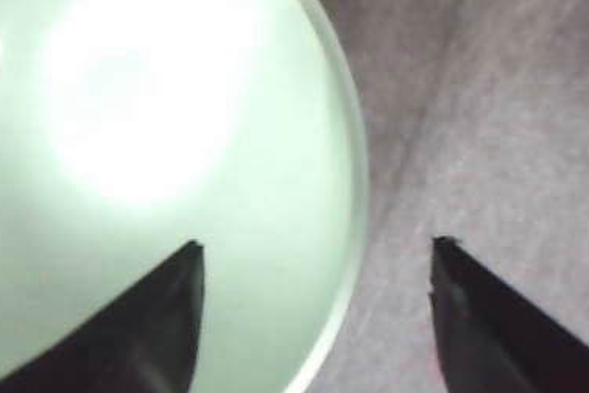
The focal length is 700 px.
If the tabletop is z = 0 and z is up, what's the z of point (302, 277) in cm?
3.1

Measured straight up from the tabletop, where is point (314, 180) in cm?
2.0

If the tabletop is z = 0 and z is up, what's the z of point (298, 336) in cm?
4.2

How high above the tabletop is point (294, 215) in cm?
1.9

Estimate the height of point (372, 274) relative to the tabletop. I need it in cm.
0.0

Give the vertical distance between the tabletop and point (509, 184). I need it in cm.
0.0

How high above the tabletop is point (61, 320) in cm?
1.7

